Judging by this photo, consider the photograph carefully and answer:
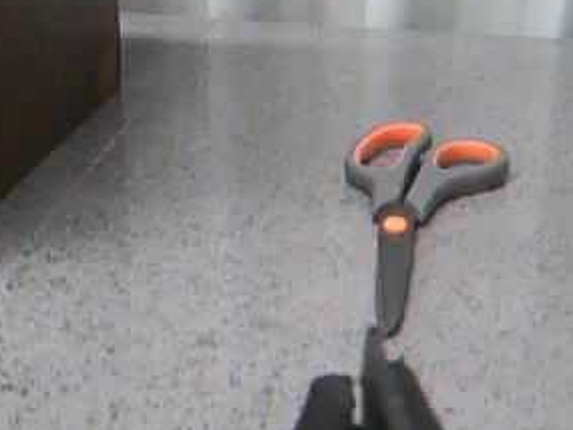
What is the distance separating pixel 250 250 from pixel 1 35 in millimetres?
140

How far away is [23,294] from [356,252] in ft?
0.426

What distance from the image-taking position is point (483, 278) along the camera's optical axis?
386 mm

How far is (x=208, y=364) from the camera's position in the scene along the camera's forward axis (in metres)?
0.326

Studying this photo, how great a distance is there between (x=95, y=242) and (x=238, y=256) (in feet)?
0.193

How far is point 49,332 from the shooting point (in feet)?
1.123

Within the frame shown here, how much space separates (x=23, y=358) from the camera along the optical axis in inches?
12.91

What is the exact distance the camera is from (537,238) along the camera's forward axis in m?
0.421

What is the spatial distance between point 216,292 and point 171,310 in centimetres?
2.0

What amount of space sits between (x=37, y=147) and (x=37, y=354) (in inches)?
6.66

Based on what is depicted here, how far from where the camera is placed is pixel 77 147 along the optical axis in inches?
19.93

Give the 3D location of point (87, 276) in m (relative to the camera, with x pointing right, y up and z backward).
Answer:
(-0.075, -0.023, -0.381)

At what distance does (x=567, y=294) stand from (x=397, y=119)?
21.3 centimetres

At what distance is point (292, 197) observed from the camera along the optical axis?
45.6cm

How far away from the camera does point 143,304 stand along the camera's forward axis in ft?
1.184

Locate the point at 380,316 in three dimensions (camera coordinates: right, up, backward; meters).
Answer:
(0.034, -0.036, -0.354)

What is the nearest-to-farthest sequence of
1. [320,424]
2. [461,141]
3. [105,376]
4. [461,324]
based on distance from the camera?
1. [320,424]
2. [105,376]
3. [461,324]
4. [461,141]

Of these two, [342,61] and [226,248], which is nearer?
[226,248]

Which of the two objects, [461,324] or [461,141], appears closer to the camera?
[461,324]

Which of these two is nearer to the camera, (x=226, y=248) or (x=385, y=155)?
(x=226, y=248)

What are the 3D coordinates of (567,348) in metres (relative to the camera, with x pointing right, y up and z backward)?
(0.097, -0.046, -0.339)

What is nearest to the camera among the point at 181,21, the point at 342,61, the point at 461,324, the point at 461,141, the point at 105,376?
the point at 105,376

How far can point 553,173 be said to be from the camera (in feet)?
1.612
